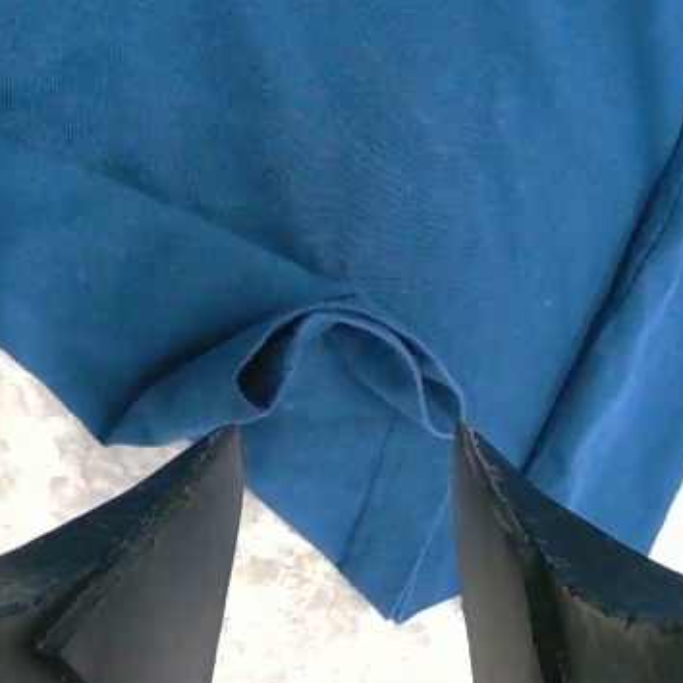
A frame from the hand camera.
How far are you from the blue cloth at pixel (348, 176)? Measure from the fingertips.
Answer:
Around 3.0 inches, I'd say.
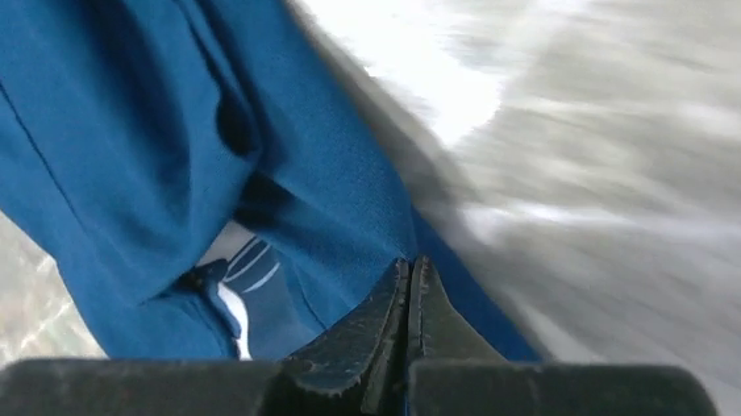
How far are you from the blue cloth at pixel (171, 105)? Measure from the fingertips.
Answer:
Around 4.6 inches, I'd say.
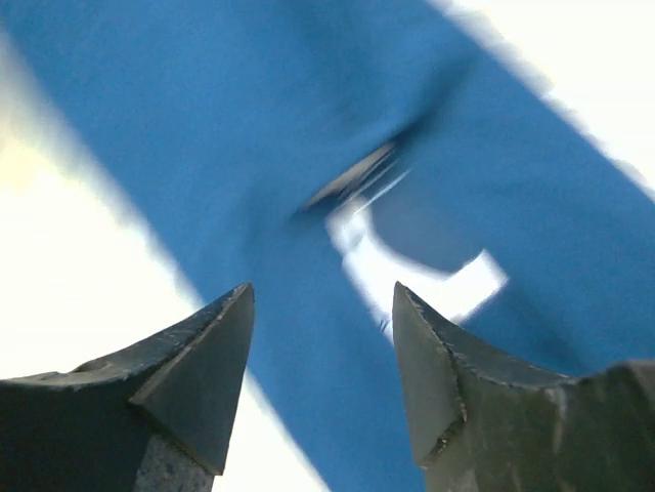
How far are you from the blue cloth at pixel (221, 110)? Measure from the fingertips.
Answer:
Around 5.3 inches, I'd say.
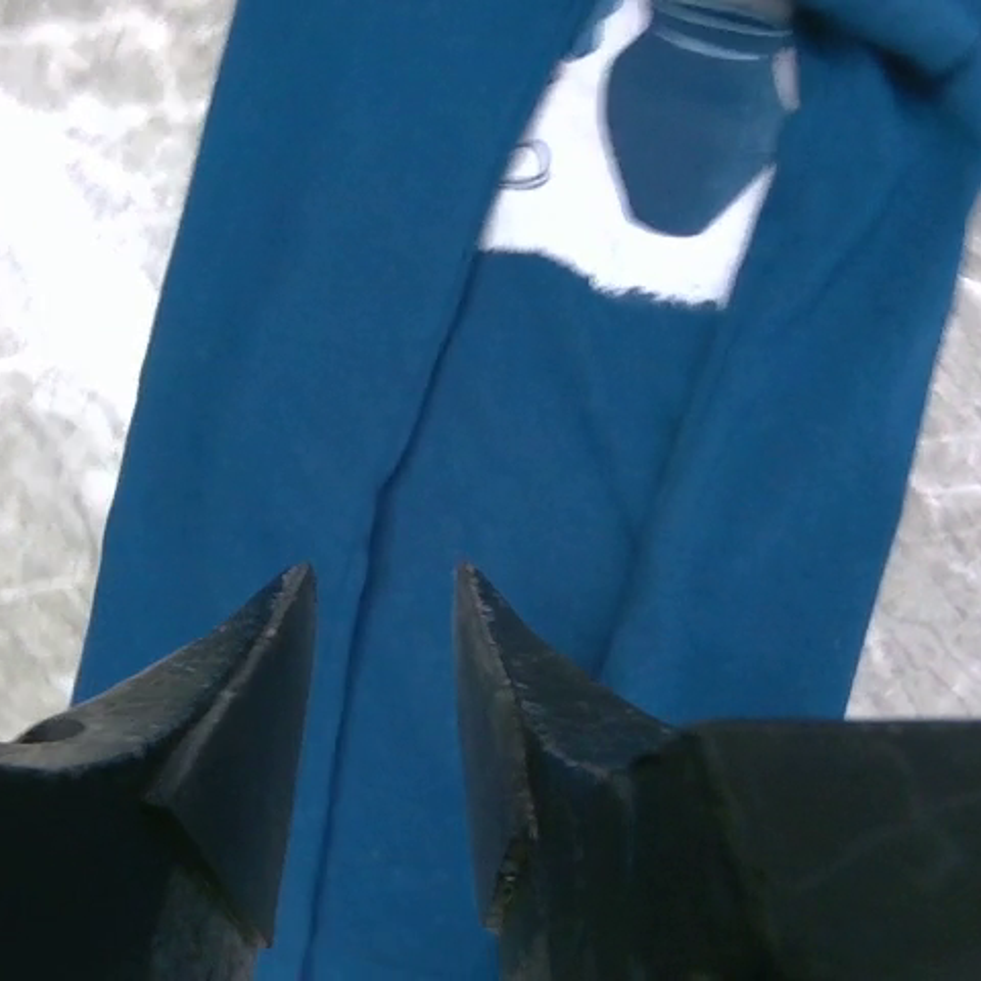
How far are you from the blue cloth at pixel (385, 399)? Measure from the fingertips.
Answer:
Around 4.5 inches, I'd say.
